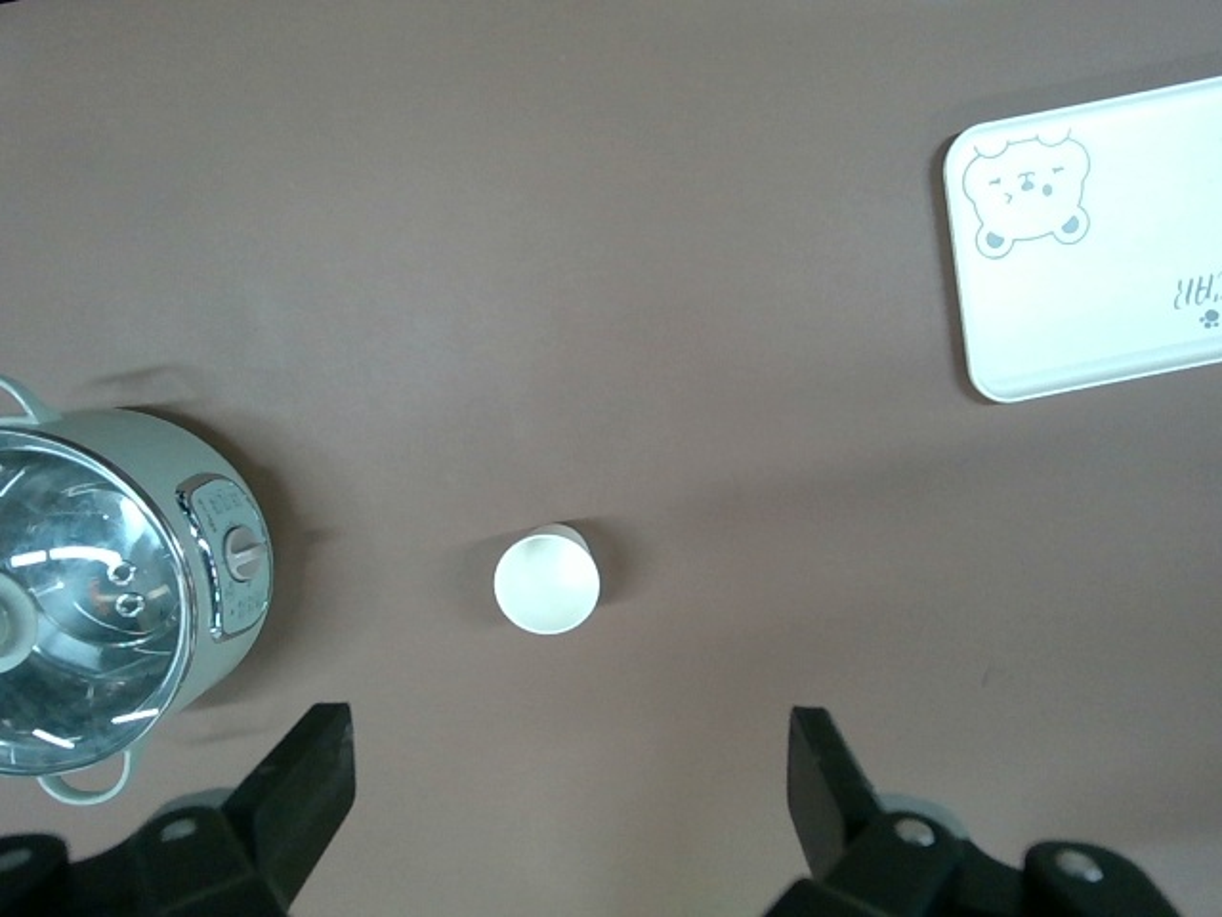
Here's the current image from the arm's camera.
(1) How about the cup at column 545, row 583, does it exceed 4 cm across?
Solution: Yes
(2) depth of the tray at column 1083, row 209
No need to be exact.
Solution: 59 cm
